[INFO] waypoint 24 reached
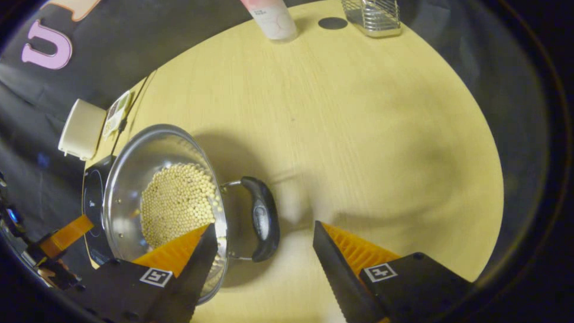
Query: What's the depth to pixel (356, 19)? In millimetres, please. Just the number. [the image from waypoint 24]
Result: 209
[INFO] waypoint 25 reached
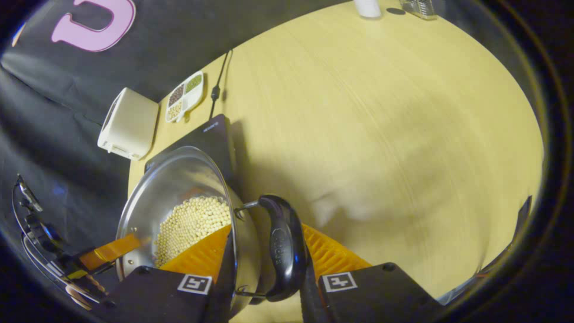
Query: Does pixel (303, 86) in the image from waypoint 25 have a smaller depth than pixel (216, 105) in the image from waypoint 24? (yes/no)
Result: No.
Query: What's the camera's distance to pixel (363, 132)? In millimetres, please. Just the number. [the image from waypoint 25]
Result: 262
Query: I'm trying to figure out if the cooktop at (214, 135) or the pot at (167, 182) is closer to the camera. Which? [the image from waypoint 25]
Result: pot
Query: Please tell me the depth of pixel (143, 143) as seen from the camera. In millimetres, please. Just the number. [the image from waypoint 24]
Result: 224
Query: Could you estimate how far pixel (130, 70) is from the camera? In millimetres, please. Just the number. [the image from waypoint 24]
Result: 370
